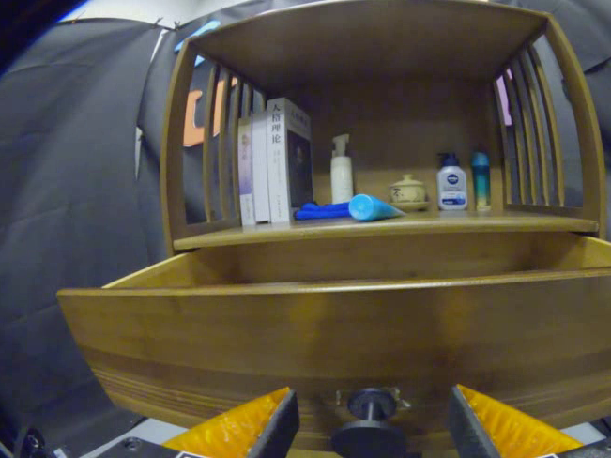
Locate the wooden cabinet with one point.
(382, 120)
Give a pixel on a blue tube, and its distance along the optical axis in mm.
(373, 207), 325 mm
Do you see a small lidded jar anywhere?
yep
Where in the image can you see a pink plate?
no pink plate visible
